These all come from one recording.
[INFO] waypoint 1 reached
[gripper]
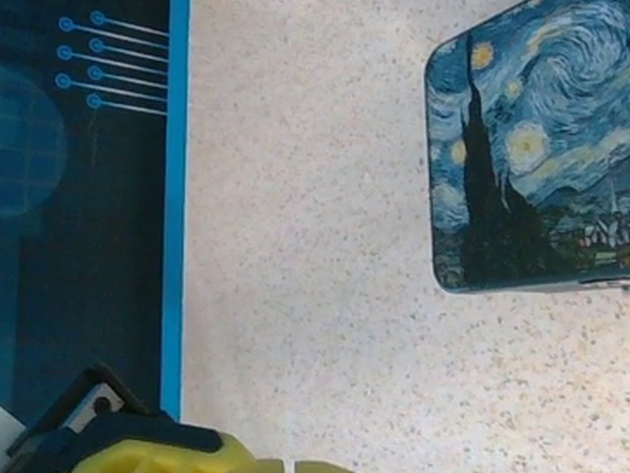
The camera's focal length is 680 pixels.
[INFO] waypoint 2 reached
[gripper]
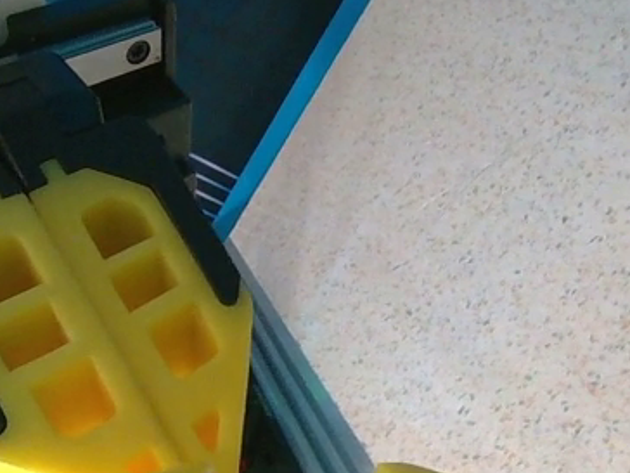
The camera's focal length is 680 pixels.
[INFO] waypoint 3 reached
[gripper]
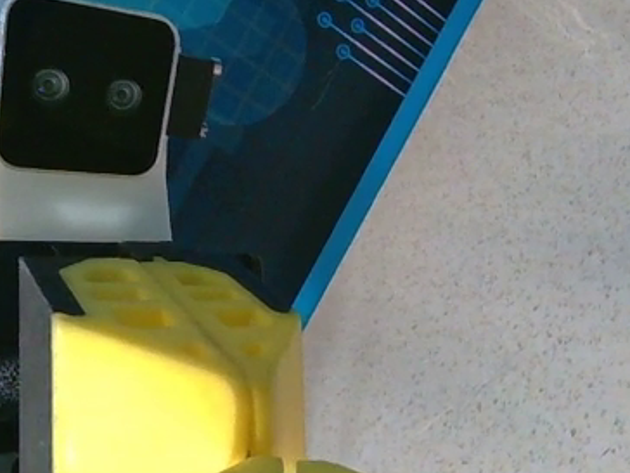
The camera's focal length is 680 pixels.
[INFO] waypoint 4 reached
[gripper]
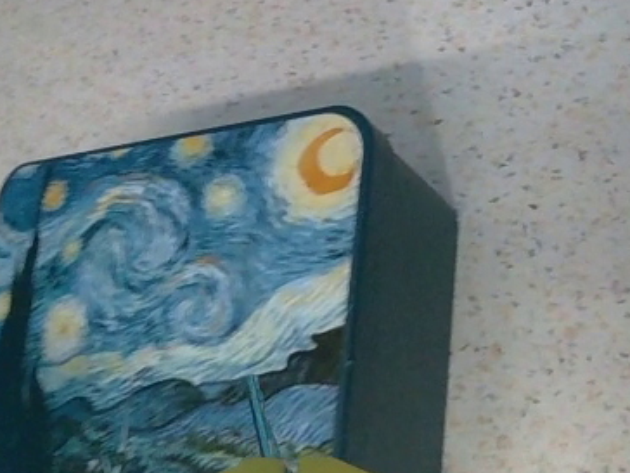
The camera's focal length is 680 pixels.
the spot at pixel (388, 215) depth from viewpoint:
0.194 m
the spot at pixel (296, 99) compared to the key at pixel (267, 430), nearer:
the key at pixel (267, 430)
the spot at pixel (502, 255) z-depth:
0.237 m
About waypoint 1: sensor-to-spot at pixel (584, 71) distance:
0.283 m
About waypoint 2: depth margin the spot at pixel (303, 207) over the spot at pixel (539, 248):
0.243 m
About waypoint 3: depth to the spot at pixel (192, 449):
0.106 m
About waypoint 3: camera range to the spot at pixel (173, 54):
0.175 m
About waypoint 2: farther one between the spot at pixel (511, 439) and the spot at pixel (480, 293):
the spot at pixel (480, 293)
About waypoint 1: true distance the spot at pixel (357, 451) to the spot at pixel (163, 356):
0.413 m
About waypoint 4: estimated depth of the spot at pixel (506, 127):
0.251 m
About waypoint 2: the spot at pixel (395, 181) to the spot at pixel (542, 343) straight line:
0.208 m
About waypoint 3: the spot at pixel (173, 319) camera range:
0.123 m
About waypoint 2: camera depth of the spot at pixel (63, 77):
0.123 m
